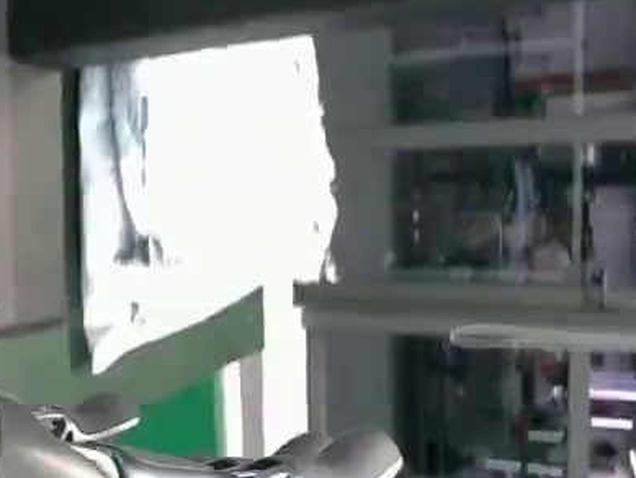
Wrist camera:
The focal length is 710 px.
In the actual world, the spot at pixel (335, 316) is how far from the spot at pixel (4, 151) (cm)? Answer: 227.3
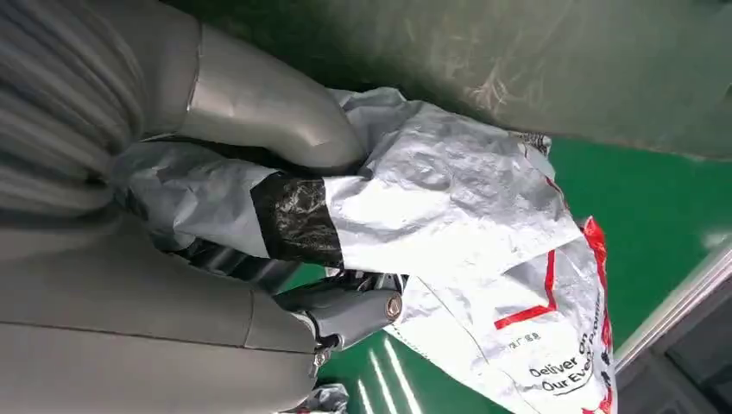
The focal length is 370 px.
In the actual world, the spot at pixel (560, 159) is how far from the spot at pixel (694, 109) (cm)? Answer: 8.4
